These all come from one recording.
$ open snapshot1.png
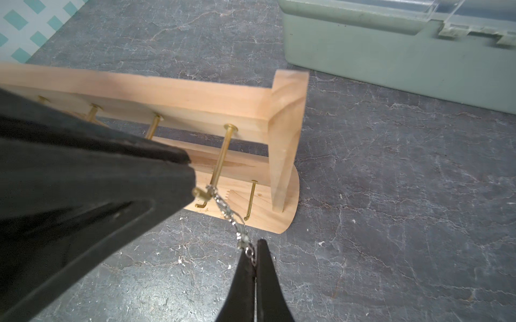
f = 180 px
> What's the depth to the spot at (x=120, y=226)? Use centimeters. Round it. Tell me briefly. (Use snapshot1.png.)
Approximately 6 cm.
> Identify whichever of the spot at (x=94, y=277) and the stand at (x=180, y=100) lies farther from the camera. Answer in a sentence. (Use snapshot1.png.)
The spot at (x=94, y=277) is the more distant one.
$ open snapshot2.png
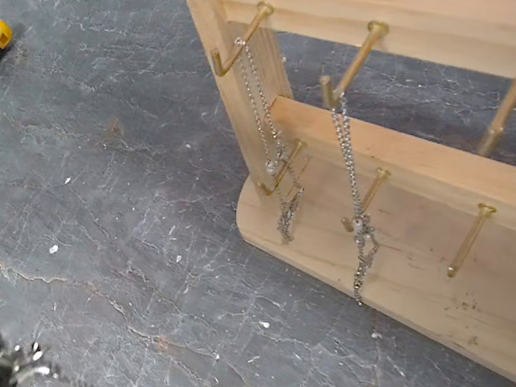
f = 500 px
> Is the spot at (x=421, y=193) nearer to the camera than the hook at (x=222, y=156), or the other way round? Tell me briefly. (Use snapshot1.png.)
Looks like the hook at (x=222, y=156).
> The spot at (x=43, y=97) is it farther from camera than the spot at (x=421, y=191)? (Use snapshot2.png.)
Yes.
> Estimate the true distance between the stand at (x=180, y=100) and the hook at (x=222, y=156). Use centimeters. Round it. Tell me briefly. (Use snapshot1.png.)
Roughly 3 cm in a straight line.
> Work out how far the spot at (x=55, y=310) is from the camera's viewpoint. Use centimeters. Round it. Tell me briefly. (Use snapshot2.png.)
35 cm.
